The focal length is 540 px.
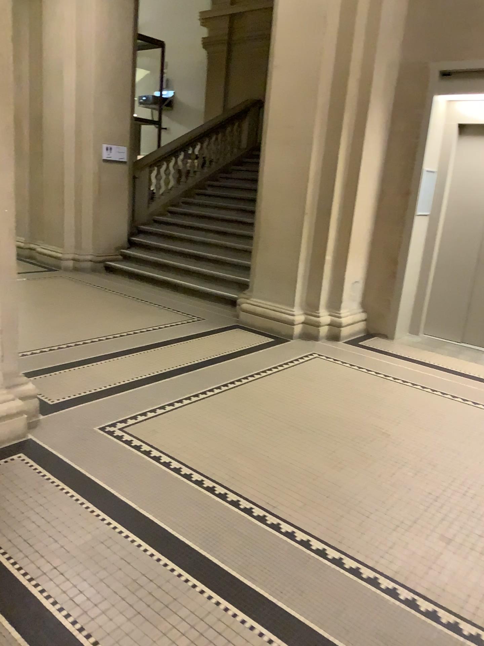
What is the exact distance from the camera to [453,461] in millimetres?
3143

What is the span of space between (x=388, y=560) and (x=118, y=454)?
1.46m

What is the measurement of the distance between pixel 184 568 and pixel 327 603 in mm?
562

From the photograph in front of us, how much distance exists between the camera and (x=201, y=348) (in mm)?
4758

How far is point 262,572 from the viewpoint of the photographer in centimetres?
212

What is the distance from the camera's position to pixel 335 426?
3.46 metres

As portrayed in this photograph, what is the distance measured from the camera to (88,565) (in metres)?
2.08

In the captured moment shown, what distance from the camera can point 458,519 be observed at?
258cm

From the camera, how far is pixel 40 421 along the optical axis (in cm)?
314

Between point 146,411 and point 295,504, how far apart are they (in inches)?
50.2

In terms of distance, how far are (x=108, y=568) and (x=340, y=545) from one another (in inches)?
38.4

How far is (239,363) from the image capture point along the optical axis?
14.7 feet

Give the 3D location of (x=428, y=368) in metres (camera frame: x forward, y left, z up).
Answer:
(4.75, -1.66, -0.46)

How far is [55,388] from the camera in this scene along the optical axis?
11.9 ft

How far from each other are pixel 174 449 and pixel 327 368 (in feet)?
6.26

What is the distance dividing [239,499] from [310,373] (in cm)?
193

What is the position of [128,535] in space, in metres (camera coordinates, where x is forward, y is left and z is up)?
(2.26, 0.47, -0.92)

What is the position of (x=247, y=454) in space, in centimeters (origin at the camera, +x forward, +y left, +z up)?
(302, -3, -78)
